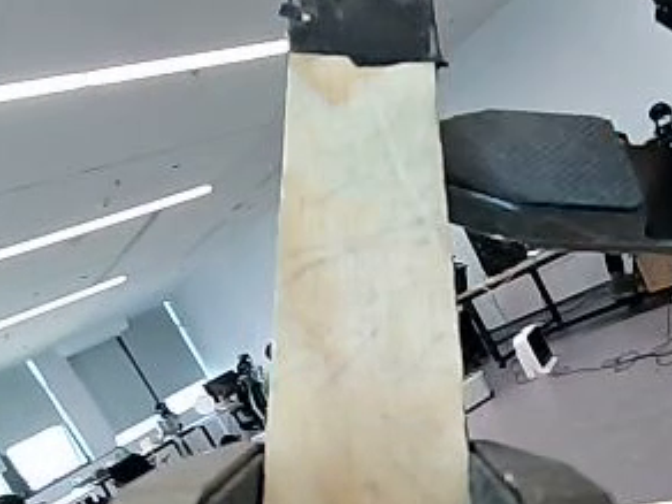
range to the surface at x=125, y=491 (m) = 0.077
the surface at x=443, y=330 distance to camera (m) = 0.103
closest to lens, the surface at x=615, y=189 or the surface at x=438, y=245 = surface at x=438, y=245
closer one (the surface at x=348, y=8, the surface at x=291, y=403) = surface at x=291, y=403
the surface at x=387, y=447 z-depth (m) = 0.090
